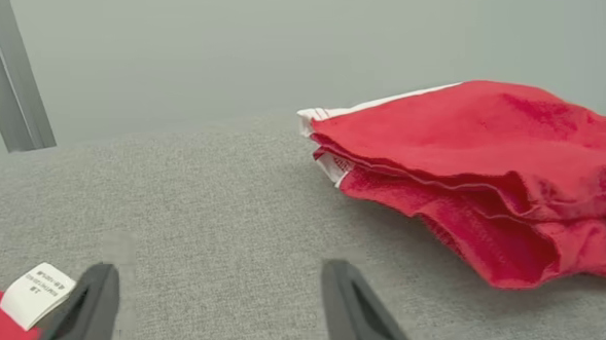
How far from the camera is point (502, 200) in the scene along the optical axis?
0.21m

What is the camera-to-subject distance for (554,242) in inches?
8.29

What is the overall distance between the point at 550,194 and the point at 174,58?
0.58m

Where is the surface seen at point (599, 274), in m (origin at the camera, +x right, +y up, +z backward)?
(0.133, -0.049, -0.254)

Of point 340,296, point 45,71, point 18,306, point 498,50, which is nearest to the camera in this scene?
point 340,296

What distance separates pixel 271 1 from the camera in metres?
0.71

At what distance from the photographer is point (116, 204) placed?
309 millimetres

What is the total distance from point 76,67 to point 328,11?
0.35 meters

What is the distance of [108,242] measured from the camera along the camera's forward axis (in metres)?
0.27

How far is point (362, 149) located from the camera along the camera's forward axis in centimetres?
28.1

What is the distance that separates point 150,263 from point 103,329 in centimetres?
17.7

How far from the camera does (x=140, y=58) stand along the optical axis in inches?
27.22

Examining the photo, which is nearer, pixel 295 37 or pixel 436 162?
pixel 436 162

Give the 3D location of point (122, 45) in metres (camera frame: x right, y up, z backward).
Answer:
(-0.241, 0.169, -0.677)

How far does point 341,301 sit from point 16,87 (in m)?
0.71

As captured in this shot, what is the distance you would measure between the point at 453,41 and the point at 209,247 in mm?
645

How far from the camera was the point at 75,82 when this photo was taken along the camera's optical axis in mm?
679

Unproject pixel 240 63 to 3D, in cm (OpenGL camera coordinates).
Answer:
(-9.0, 14.9, -73.6)

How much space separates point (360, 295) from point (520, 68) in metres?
0.85

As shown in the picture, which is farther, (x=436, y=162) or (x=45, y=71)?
(x=45, y=71)

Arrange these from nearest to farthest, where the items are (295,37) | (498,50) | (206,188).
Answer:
(206,188) → (295,37) → (498,50)

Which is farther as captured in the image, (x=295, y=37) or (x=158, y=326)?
(x=295, y=37)

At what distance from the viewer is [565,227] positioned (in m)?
0.22
